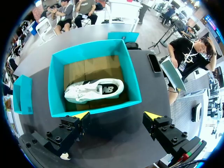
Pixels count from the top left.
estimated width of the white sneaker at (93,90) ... 79 millimeters
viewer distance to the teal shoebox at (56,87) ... 272 millimeters
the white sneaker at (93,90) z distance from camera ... 277 millimeters
